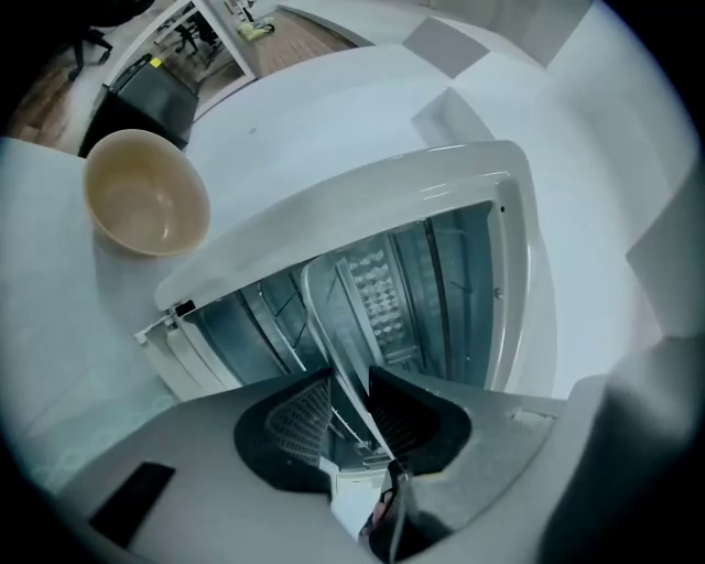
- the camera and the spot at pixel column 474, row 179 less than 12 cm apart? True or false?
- true
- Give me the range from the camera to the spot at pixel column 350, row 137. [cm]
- about 51.9 cm
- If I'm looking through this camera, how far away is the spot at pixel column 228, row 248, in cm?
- about 7.1 cm
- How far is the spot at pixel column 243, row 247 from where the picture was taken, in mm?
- about 71 mm
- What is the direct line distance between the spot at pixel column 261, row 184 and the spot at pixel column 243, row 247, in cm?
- about 61.3 cm
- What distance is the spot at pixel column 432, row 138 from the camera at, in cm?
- about 50.0 cm
